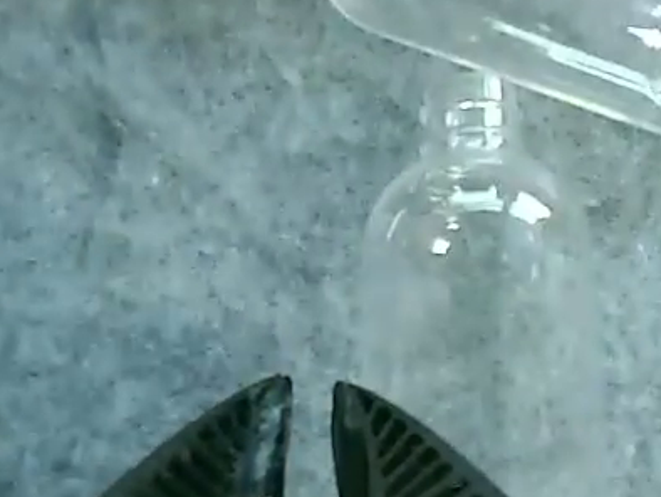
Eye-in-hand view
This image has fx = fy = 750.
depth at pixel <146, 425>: 0.15 m.
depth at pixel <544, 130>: 0.18 m.
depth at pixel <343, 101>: 0.17 m.
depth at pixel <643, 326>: 0.17 m.
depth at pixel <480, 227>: 0.17 m.
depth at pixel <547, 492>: 0.16 m.
